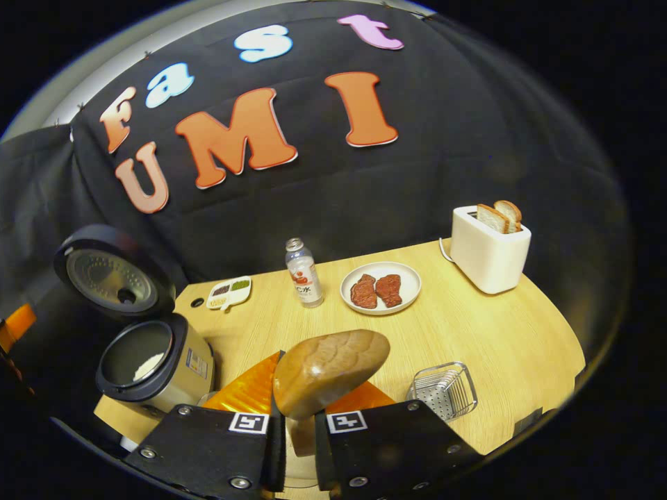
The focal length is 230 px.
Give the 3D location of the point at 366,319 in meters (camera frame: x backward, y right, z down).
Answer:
(-0.473, 0.078, 0.175)

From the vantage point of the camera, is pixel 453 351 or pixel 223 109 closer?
pixel 453 351

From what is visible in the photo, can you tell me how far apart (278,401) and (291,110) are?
0.72 meters

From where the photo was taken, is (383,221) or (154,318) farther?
(383,221)

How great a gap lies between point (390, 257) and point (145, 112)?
105.0 cm

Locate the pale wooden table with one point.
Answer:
(501, 347)

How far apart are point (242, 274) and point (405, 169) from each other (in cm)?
73.5

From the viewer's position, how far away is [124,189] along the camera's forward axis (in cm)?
53.2

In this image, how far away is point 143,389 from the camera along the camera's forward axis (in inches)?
6.44

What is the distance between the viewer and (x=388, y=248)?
774 millimetres

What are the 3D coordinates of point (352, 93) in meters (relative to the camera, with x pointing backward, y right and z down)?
(-0.511, 0.086, -0.533)

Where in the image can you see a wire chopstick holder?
(442, 391)

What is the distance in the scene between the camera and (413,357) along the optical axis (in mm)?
344

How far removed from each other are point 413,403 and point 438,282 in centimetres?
51.1

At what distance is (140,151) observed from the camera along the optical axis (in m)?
0.49

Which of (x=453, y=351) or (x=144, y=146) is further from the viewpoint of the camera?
(x=144, y=146)

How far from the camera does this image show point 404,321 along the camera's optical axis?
0.44 meters

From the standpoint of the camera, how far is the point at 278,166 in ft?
2.04

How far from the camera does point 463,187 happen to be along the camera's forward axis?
0.65 m
